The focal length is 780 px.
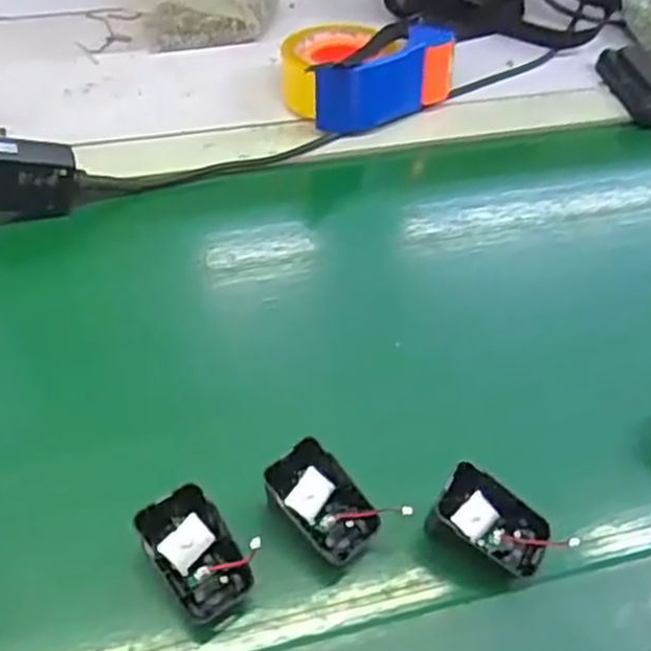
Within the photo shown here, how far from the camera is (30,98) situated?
2.366 ft

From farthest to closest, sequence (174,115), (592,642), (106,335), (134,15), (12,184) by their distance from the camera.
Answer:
(134,15), (174,115), (106,335), (12,184), (592,642)

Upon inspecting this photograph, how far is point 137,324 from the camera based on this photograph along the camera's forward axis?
0.671m

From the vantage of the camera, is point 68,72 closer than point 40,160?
No

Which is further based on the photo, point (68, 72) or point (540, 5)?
point (540, 5)

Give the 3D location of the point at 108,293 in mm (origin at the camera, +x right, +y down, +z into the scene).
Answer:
(-185, -27, 661)

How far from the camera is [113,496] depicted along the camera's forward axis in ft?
2.167

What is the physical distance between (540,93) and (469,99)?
0.228ft

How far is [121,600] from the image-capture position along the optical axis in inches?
25.13

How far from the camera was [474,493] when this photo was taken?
0.470 metres

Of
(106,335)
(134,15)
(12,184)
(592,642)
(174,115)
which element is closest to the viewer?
(592,642)

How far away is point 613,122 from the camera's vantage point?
778 millimetres

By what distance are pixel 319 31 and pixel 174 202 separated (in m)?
0.225

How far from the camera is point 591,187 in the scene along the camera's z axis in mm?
703

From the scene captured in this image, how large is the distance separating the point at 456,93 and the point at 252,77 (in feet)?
0.683

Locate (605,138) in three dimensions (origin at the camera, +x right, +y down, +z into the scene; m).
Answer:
(0.277, -0.185, 0.785)

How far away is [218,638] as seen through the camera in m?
0.426

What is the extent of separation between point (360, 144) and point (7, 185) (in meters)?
0.311

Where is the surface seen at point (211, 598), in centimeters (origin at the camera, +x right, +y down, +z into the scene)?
(-6.3, 15.1, 43.1)

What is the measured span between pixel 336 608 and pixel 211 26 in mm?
594

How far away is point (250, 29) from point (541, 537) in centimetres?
58.4

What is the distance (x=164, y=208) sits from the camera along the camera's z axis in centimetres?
66.2
